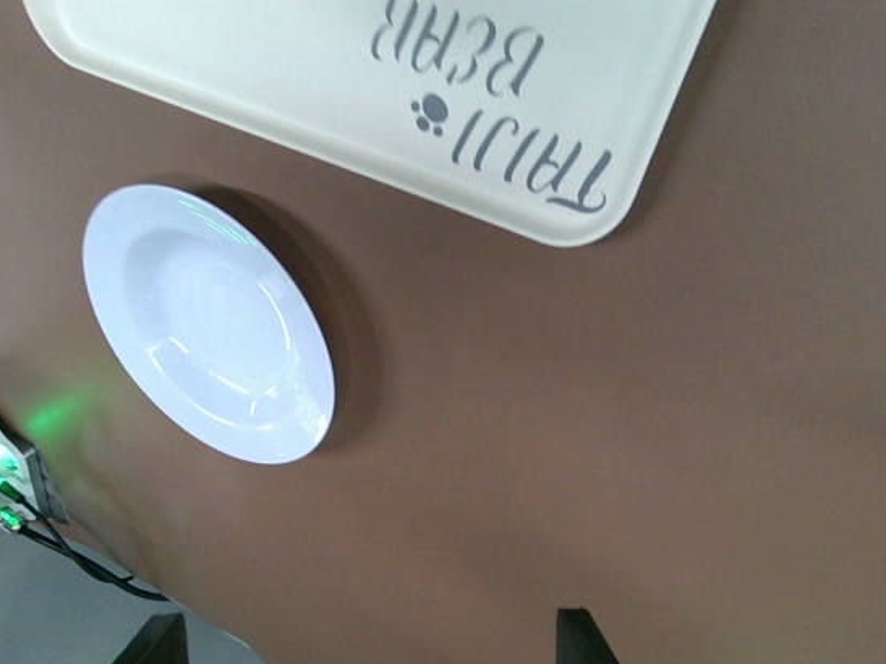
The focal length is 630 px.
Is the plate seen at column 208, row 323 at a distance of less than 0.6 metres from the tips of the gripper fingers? Yes.
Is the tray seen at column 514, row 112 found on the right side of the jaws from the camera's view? Yes.
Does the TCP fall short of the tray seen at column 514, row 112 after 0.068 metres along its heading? Yes.
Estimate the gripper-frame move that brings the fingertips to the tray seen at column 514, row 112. Right: 0.058 metres; up: 0.174 metres; forward: 0.148 metres.
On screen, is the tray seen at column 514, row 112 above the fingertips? Yes.
